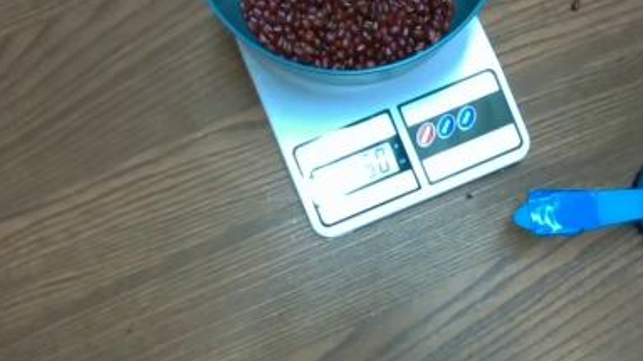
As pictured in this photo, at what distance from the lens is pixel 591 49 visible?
0.37m

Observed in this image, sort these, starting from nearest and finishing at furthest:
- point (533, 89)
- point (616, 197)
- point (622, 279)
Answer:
1. point (616, 197)
2. point (622, 279)
3. point (533, 89)

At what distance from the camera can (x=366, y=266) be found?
0.36m

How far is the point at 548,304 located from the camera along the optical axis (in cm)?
34.2

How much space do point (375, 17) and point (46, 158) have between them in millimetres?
242

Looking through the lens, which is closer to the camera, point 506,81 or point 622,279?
point 622,279

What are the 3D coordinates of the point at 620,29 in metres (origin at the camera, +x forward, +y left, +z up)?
(0.373, -0.211, 0.107)

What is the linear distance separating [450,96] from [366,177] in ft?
0.25

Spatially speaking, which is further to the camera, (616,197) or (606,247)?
(606,247)

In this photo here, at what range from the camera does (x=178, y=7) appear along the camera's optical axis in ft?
1.33

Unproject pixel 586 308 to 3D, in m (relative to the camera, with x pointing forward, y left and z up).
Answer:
(0.339, -0.174, -0.084)

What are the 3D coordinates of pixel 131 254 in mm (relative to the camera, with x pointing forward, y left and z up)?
(373, 125, -50)

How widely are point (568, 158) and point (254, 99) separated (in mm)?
219

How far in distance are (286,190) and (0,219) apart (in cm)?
19.4

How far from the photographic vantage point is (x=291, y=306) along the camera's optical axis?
0.36 metres

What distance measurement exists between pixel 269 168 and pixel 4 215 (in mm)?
182

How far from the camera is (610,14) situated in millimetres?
376

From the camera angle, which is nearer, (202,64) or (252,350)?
(252,350)

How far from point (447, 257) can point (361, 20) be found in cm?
15.9

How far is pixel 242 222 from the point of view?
1.215 feet

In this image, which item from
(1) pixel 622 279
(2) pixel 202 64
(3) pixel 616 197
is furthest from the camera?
(2) pixel 202 64

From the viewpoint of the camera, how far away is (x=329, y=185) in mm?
352

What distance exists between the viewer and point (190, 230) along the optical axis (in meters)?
0.37
